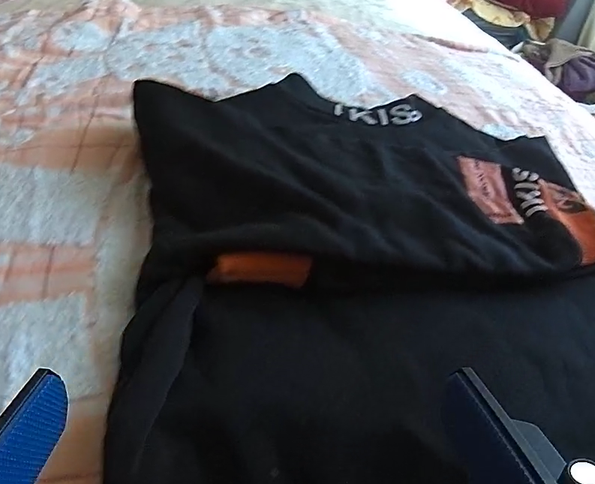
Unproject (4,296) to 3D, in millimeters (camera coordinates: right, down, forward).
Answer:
(-142, 27, 192)

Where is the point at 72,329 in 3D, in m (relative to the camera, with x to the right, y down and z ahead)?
(-0.101, 0.040, 0.190)

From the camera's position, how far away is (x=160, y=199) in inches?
9.66

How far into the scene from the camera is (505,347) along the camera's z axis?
0.745 ft

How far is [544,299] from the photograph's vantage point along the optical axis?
0.878 ft

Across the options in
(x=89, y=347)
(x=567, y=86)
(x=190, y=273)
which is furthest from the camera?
(x=567, y=86)

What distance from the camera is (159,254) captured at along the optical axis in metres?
0.212

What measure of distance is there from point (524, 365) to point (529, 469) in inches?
6.69

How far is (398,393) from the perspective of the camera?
0.191 m

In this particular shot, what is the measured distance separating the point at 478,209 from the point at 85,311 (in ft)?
0.831

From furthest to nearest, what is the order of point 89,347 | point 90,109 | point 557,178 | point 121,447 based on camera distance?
point 557,178, point 90,109, point 89,347, point 121,447

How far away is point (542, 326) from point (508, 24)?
176.8 centimetres

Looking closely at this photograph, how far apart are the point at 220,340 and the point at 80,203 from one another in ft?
0.431

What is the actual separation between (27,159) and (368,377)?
0.821ft

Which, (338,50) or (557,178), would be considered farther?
(338,50)

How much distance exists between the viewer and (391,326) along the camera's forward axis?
221 mm

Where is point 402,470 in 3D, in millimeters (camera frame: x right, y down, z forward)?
(44, 92, 168)

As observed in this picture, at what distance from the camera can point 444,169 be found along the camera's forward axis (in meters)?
0.330

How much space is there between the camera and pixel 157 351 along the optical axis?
0.173 m

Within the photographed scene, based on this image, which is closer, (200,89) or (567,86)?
(200,89)

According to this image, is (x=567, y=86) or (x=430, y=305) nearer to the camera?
(x=430, y=305)

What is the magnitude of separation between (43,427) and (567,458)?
226 mm

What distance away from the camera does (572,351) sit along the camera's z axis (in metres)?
0.238
